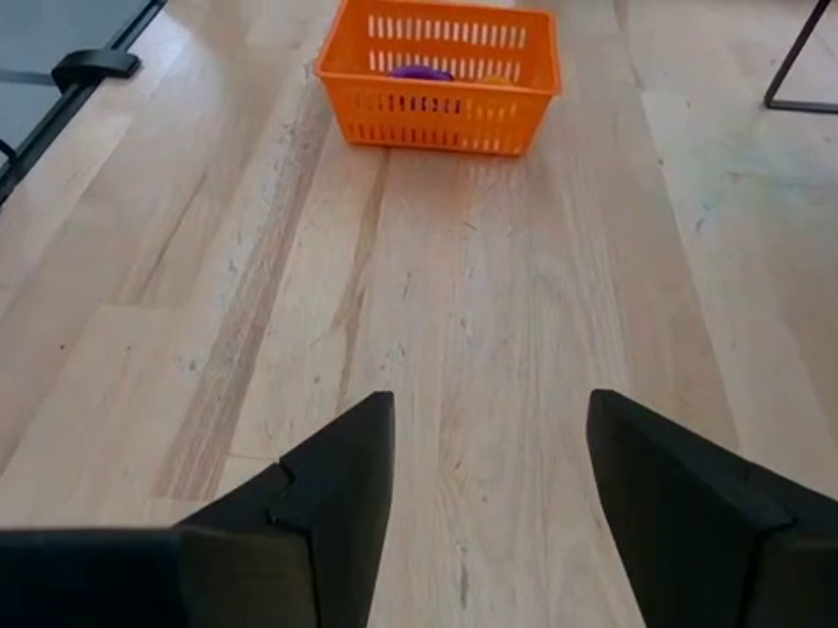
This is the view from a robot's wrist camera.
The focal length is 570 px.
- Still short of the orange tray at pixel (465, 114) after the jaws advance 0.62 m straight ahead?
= No
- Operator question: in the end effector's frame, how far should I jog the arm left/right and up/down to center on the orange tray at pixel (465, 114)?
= 0.007 m to the right; 0.051 m up
